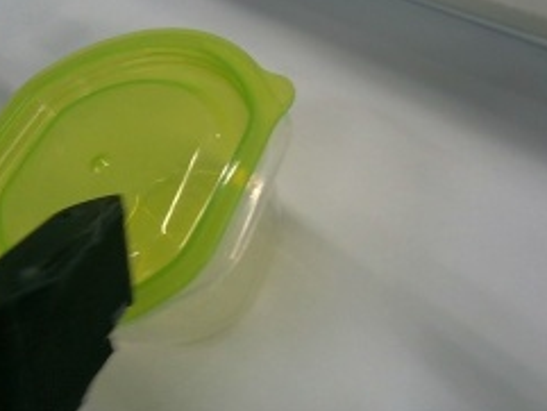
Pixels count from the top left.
Comparing point 246,282 and the tub at 107,169, the smaller distance from the camera belongs to the tub at 107,169.
Point 518,105 has a depth from the camera of 17.9 centimetres.
Seen from the camera, of point 337,137 and point 525,291 the further one is point 337,137.
The depth of point 366,312 is 16.1 centimetres.
Point 237,368 appears at a camera distance of 16.6 centimetres.
